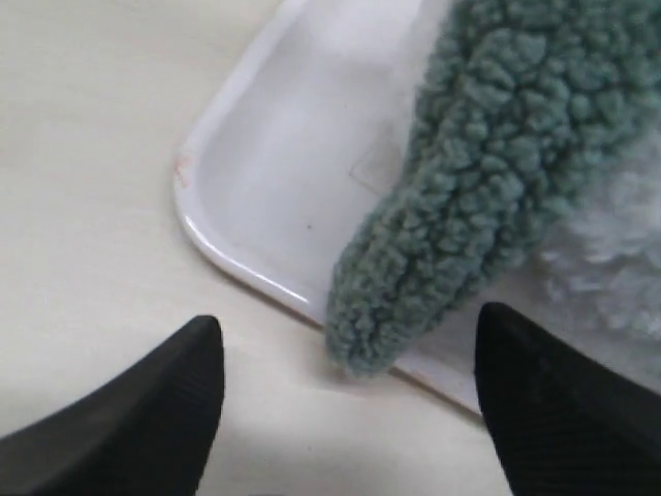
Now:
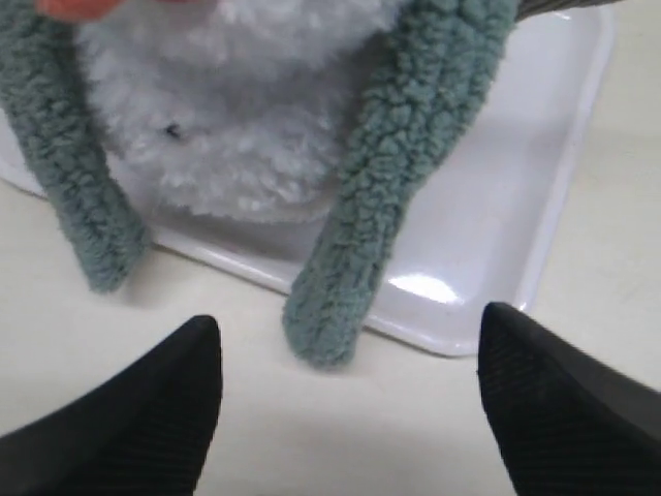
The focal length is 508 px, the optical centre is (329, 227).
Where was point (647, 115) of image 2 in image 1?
out of view
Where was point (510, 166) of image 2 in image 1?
out of view
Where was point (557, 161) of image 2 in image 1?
out of view
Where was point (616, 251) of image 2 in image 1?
out of view
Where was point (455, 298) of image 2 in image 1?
out of view
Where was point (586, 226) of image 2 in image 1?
out of view
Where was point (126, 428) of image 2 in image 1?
on the gripper
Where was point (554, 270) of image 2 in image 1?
out of view
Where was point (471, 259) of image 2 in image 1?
out of view
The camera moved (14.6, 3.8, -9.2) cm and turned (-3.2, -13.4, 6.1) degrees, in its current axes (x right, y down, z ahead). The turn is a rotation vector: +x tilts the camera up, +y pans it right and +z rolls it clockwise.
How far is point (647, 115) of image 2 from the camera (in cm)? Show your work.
Same point in image 1: out of view, so can't triangulate
Depth by eye ≈ 24.6 cm
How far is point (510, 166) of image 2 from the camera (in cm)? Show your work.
Same point in image 1: out of view, so can't triangulate
Depth by eye ≈ 24.1 cm
